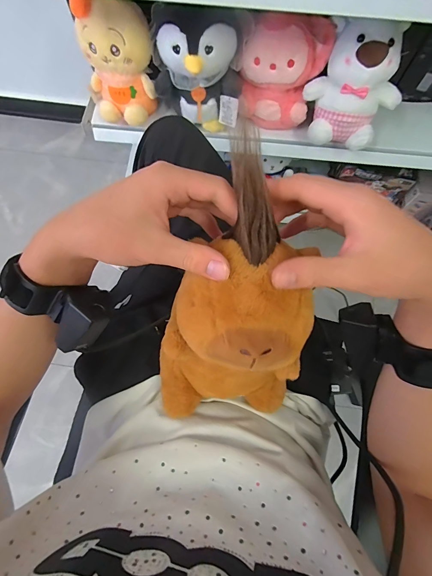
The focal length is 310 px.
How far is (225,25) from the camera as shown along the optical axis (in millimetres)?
564

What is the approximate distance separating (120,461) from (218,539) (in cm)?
13.1

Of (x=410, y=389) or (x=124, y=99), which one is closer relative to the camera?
(x=410, y=389)

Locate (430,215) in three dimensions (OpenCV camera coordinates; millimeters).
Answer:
(727, -245, 1056)

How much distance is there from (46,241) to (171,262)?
10.4 centimetres

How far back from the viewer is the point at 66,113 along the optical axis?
52.85 inches

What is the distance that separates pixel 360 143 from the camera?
2.261 feet

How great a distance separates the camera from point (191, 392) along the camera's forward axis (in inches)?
13.22

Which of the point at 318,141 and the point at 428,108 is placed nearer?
the point at 318,141

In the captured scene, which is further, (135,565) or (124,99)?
(124,99)

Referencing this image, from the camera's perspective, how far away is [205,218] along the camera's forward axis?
29.8 centimetres

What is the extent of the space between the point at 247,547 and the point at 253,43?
78.7 centimetres

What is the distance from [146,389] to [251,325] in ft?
0.813

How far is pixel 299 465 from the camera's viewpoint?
34.9 centimetres

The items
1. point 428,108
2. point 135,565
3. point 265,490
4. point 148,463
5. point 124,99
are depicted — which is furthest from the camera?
point 428,108

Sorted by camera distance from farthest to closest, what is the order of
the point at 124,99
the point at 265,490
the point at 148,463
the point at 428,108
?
the point at 428,108, the point at 124,99, the point at 148,463, the point at 265,490

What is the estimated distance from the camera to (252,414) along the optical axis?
1.235ft

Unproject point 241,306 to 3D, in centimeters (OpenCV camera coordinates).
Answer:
(1.7, 1.3, 21.3)

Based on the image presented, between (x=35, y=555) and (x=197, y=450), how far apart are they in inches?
6.24

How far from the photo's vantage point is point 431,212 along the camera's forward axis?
1.048m

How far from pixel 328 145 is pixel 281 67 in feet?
0.697

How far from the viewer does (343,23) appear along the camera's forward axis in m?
0.572

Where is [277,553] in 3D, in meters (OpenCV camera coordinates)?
(0.049, 0.211, 0.247)
